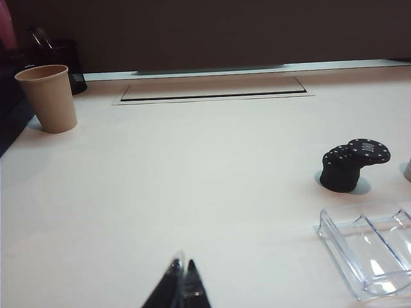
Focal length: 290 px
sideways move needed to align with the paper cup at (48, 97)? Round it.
left 9 in
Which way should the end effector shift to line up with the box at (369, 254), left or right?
right
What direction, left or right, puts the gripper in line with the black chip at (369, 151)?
right
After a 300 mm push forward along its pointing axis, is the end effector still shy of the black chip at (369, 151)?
no
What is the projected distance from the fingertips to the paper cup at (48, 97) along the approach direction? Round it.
approx. 14 in
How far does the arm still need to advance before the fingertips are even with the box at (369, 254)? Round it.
approx. 5 in
